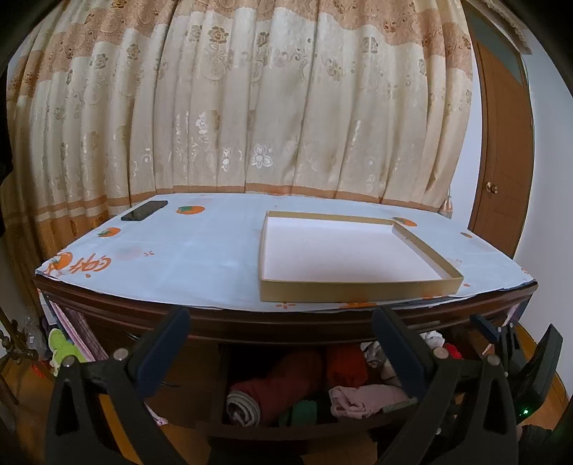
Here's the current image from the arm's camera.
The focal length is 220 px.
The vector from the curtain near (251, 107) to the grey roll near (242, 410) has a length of 755mm.
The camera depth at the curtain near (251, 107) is 608mm.
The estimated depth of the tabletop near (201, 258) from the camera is 321mm.
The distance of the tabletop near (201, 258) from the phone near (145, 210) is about 343mm.
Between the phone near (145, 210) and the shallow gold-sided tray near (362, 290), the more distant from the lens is the phone.
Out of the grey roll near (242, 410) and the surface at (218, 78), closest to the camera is the grey roll near (242, 410).
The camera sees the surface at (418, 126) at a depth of 605mm.
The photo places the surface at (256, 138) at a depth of 649mm.
